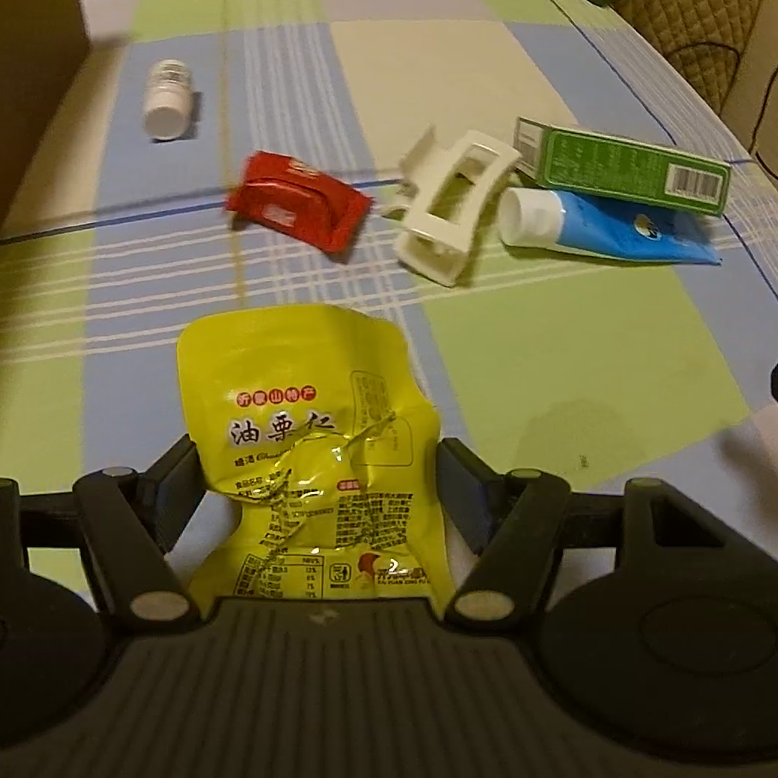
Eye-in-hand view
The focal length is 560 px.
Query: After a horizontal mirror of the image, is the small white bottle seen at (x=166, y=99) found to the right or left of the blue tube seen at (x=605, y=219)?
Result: Right.
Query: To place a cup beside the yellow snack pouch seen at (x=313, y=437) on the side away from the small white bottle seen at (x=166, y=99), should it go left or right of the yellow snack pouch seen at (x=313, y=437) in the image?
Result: Right.
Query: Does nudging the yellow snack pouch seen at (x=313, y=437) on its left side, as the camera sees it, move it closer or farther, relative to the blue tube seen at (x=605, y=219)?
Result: Closer.
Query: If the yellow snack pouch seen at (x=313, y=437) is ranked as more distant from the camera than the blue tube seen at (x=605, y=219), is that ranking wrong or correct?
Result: Wrong.
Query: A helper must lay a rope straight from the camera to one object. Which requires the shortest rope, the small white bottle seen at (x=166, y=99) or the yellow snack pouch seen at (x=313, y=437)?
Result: The yellow snack pouch.
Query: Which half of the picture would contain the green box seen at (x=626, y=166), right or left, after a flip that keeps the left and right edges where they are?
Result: Right.
